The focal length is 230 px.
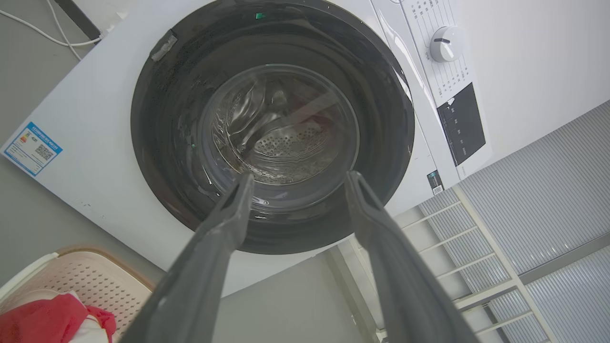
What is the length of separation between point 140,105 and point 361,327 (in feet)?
6.476

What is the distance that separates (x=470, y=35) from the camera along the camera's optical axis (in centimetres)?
41.2

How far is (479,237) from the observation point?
163.8 centimetres

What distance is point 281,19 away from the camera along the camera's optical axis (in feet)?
1.076

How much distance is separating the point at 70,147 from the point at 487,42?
0.797m

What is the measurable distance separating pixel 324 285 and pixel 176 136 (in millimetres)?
1425

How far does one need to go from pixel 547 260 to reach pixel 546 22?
1.880m

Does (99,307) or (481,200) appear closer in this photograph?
(99,307)

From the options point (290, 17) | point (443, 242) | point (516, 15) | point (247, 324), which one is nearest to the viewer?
point (290, 17)

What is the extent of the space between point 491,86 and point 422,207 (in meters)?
1.523

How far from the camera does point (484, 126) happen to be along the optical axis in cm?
49.0

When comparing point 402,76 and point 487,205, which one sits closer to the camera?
point 402,76

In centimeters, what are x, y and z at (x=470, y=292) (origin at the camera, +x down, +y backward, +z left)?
(89.2, -158.2, -115.9)

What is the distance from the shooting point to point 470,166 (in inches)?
20.45

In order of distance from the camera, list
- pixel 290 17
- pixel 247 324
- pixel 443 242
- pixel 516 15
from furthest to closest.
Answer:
pixel 443 242 → pixel 247 324 → pixel 516 15 → pixel 290 17

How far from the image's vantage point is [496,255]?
1553 mm

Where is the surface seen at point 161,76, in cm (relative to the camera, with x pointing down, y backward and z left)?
(-13.1, -34.5, 21.2)

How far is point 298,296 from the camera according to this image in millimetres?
1164

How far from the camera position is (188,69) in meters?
0.352

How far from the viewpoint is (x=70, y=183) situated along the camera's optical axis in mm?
452

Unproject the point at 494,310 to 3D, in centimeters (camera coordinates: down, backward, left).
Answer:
(97.5, -149.1, -127.2)

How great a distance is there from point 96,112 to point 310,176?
0.418m

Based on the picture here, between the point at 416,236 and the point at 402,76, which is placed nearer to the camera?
the point at 402,76
